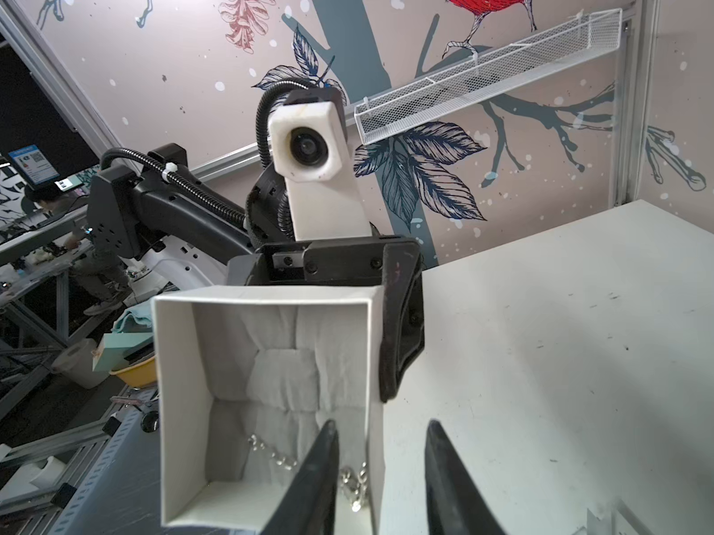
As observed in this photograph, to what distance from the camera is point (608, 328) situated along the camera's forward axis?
0.430m

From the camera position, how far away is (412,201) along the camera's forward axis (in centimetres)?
70.3

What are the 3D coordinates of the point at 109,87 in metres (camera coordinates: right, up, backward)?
(-0.456, 0.312, -0.593)

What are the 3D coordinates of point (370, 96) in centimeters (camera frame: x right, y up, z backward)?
(3.0, 31.7, -59.4)

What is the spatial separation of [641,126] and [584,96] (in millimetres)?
134

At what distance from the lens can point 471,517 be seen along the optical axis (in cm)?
6.0

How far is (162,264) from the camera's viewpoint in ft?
1.276

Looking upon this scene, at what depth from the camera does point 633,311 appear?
433 millimetres

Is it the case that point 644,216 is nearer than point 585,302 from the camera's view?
No

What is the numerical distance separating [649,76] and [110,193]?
88.1 centimetres

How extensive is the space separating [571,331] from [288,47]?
66.9 centimetres

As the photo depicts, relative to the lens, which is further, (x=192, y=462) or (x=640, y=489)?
(x=640, y=489)

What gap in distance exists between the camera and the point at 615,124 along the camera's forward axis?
605 mm

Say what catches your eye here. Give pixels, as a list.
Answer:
- thin silver chain necklace (275, 456)

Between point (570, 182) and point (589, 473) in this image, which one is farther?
point (570, 182)

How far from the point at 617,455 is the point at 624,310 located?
223 mm

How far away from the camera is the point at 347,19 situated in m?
0.536

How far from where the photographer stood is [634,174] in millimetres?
624
